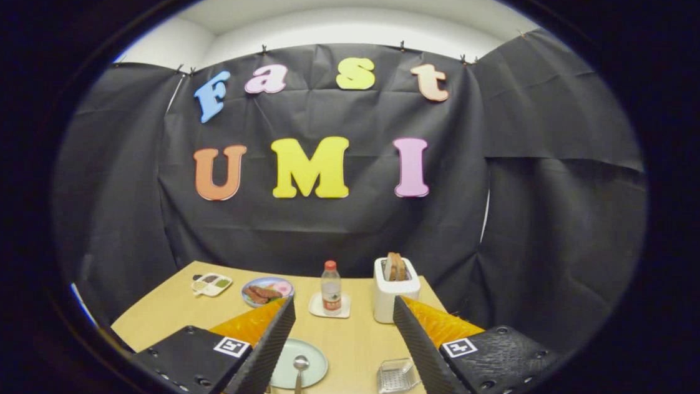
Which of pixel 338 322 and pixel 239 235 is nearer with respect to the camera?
pixel 338 322

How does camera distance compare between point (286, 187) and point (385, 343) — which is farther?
point (286, 187)

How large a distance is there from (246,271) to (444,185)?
3.350 ft

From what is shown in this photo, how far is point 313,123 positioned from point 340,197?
15.72 inches

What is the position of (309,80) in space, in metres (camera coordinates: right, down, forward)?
(-0.196, -0.672, 0.823)

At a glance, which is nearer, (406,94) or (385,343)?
(385,343)

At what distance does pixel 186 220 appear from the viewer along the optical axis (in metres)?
0.83

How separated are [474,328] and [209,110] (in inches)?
50.21

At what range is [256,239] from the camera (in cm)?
86.6

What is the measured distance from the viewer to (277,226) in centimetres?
86.7

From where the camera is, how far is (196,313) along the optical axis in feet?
1.34

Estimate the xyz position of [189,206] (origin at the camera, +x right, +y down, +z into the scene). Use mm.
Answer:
(-867, 38, 831)

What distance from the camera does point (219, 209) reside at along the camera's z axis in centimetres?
84.7

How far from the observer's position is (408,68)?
2.688 ft

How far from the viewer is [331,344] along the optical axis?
1.282ft

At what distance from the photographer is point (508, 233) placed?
2.173ft

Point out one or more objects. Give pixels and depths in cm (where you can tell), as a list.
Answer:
- fork (268,388)
- small tray (212,285): 58.6 cm
- toaster (393,288): 45.7 cm
- bottle (331,288): 50.5 cm
- wire holder (397,376)
- wooden table (355,349): 37.1 cm

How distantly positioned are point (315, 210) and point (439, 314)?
79.8 cm
